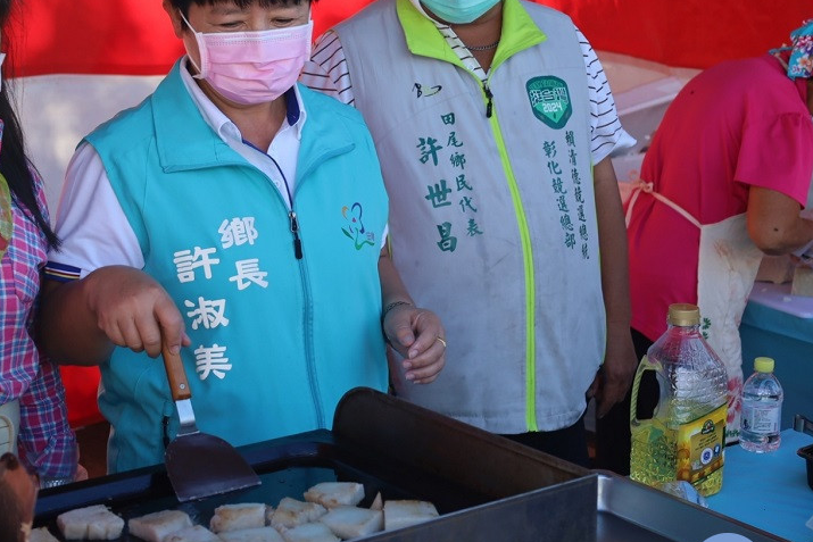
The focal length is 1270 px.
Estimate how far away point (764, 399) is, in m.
2.781
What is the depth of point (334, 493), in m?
1.846
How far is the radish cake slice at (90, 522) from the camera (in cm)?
172.9
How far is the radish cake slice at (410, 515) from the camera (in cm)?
172.9
